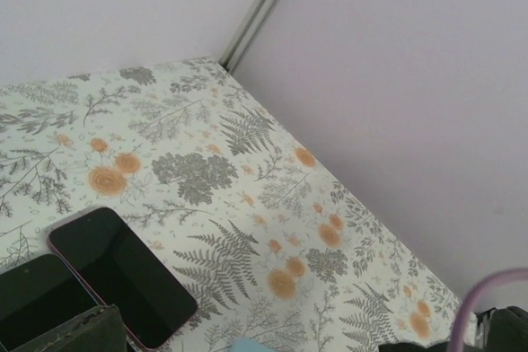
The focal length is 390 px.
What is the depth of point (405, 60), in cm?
67.0
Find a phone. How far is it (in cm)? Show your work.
Position in the image: (125, 276)
Edge pixels: (74, 219), (175, 331)
Apparent size = √((175 - 74)² + (331 - 219)²) = 151 px
Real size ≈ 14.6 cm
Depth = focal length × real size / apparent size = 390 × 14.6 / 151 = 37.7 cm
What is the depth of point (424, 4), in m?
0.627
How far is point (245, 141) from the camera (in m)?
0.641
